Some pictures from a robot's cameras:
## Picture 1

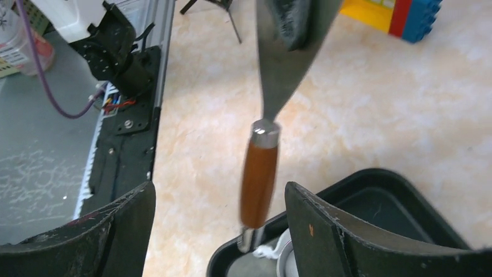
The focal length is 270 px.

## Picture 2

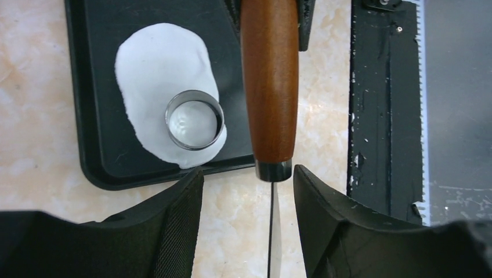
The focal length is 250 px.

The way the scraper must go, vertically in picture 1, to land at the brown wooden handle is down.
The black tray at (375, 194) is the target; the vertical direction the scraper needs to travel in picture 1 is down.
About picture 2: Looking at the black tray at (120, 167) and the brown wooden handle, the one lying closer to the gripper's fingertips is the brown wooden handle.
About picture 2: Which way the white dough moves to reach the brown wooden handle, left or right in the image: right.
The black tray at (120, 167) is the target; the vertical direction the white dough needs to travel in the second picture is down.
